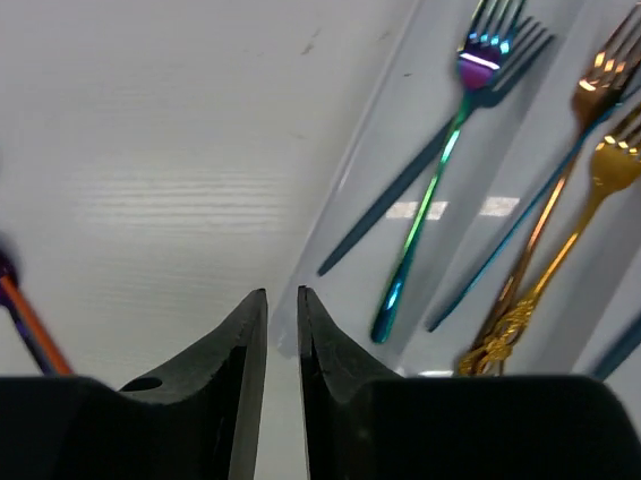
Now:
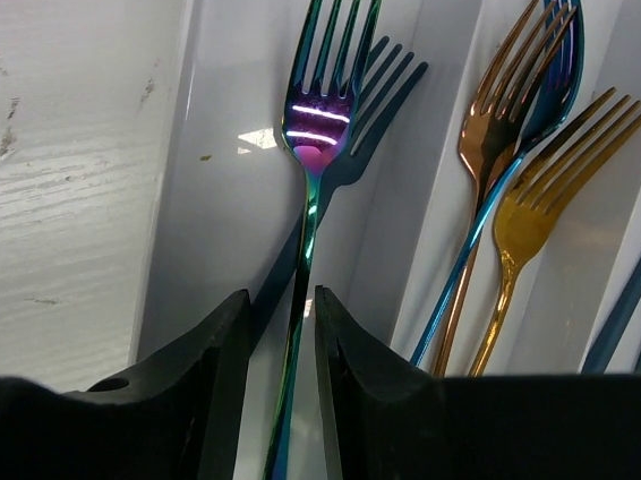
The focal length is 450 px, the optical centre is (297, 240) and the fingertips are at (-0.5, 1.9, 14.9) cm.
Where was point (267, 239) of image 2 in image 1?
[427, 130]
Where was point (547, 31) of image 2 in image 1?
out of view
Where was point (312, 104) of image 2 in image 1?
[475, 54]
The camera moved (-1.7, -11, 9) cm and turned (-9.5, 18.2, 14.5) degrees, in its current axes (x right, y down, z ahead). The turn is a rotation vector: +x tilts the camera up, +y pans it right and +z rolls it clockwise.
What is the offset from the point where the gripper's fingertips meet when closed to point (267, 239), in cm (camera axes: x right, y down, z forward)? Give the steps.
Same point in image 1: (427, 130)
Lens distortion: small
With the camera's turn undone = (427, 130) rotated by (9.5, -18.2, -14.5) degrees = (243, 39)
Shift in y = 39 - 239 = -200 px
Pixels from centre = 39 - 240 = -201 px
Depth = (focal length * move down - pixels from centre * move ahead) / shift = (450 * (-11) - (-201) * 9) / (-200) = (-4950 - (-1809)) / (-200) = -3141 / (-200) = 15.7 cm
Right of the camera = (x - centre x) * depth / focal length = (267 - 297) * 15.7 / 450 = -1.0 cm
Down from the camera = (y - centre y) * depth / focal length = (239 - 240) * 15.7 / 450 = 0.0 cm
Offset = (right, down, depth) - fingertips = (-1.0, 0.0, 15.7) - (-0.5, 1.9, 14.9) = (-0.5, -1.9, 0.8) cm
Would the fingertips close on that exact spot? no
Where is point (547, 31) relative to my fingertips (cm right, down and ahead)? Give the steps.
Same point in image 1: out of view, so can't triangulate
Estimated depth: about 14.6 cm
Right of the camera = (x - centre x) * depth / focal length = (547 - 297) * 14.6 / 450 = 8.1 cm
Down from the camera = (y - centre y) * depth / focal length = (31 - 240) * 14.6 / 450 = -6.8 cm
Offset = (right, down, depth) - fingertips = (8.1, -6.8, 14.6) - (-0.5, 1.9, 14.9) = (8.6, -8.7, -0.3) cm
Would the fingertips close on that exact spot? no
